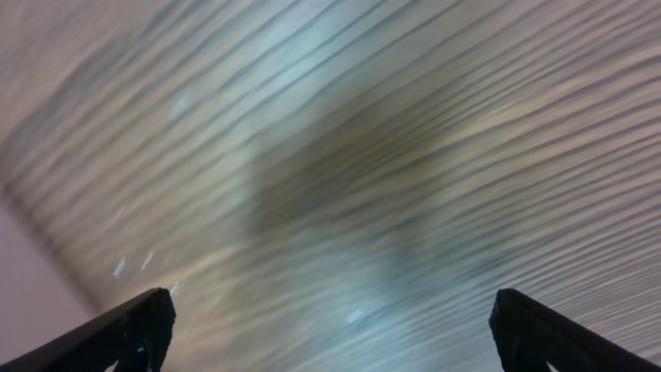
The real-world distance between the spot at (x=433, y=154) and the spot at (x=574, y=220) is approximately 3 inches.
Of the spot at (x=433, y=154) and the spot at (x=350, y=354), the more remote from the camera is the spot at (x=350, y=354).
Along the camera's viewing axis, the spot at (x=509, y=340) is 3 inches out.
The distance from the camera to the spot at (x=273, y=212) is 7 inches.
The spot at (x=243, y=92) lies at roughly 7 inches from the camera.
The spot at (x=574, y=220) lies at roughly 7 inches from the camera.
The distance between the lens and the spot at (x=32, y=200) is 7 inches.
